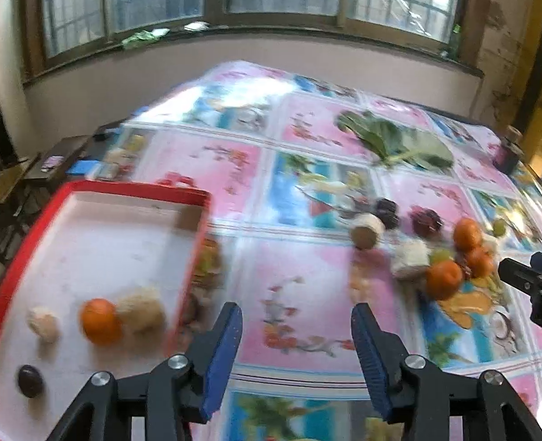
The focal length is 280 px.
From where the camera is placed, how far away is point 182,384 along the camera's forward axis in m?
0.069

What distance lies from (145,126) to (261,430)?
1.257 feet

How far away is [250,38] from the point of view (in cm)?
106.7

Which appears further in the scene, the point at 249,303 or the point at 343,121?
the point at 343,121

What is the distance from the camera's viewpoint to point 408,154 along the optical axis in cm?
38.2

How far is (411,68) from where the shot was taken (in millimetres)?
1061

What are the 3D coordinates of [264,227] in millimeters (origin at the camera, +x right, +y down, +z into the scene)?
(-7, 7, 279)

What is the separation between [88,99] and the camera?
1246 millimetres

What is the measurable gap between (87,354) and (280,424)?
0.527 ft

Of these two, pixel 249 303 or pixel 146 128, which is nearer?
pixel 249 303

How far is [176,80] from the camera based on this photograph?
1212 millimetres

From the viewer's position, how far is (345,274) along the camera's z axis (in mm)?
238

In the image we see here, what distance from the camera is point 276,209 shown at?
29.8 centimetres

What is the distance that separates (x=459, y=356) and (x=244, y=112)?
403 millimetres

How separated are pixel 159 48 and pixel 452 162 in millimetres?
1353

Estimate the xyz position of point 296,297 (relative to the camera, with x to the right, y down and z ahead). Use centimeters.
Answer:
(2.1, 6.3, 22.1)

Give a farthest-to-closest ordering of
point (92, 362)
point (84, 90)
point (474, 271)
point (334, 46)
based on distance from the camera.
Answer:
point (84, 90) > point (334, 46) > point (474, 271) > point (92, 362)
